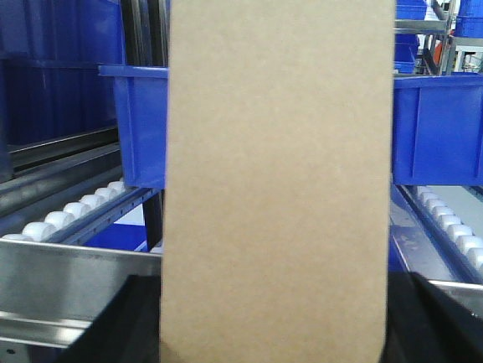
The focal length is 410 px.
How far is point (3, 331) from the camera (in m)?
0.359
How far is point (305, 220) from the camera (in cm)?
8.8
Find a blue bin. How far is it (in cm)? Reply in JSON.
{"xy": [138, 127], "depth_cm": 59.7}
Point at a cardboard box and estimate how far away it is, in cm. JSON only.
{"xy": [281, 184], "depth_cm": 8.8}
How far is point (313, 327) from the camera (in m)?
0.089
